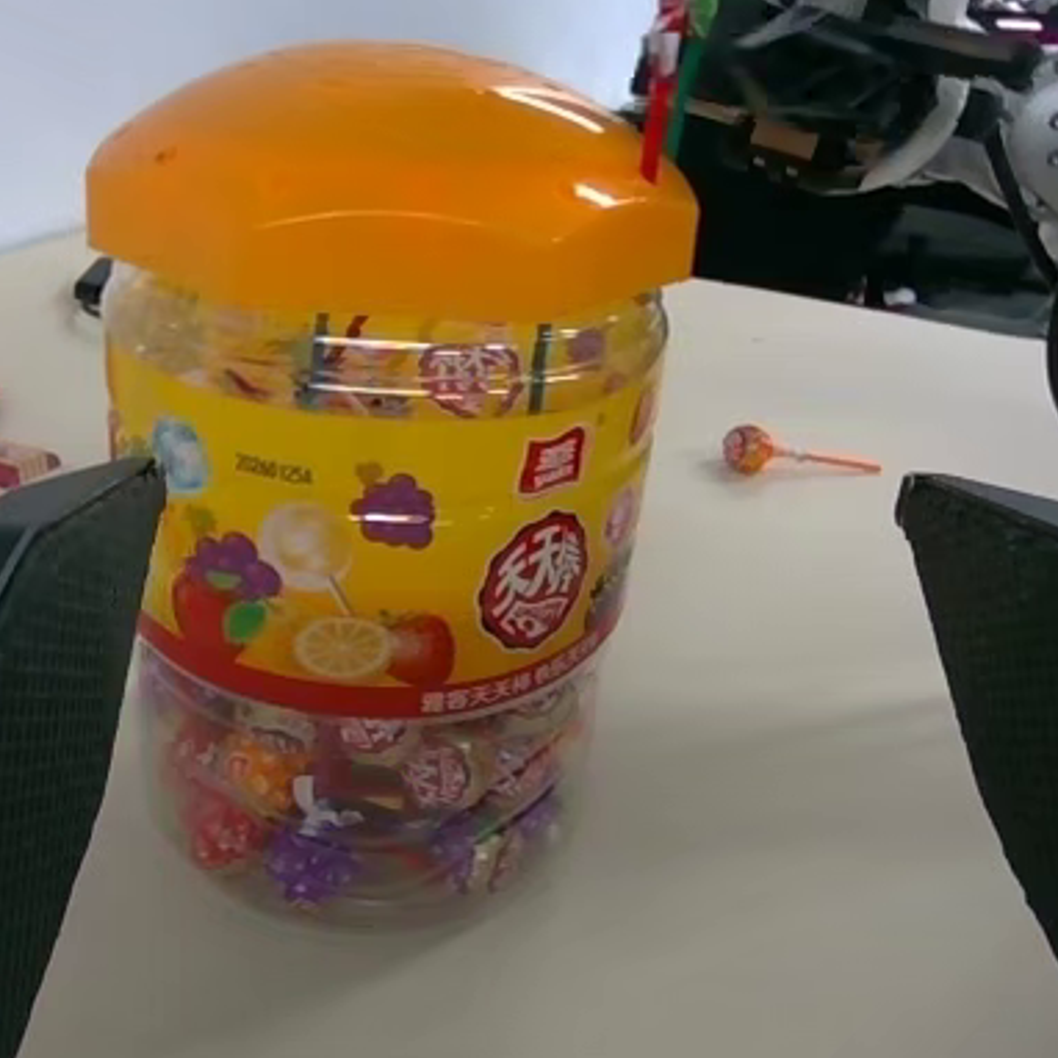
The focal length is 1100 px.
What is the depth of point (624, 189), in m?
0.216
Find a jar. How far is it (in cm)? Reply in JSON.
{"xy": [386, 322], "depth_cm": 20.9}
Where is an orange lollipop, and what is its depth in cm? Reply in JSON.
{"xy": [749, 447], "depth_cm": 51.4}
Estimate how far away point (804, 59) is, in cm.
29.3
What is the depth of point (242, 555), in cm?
23.6
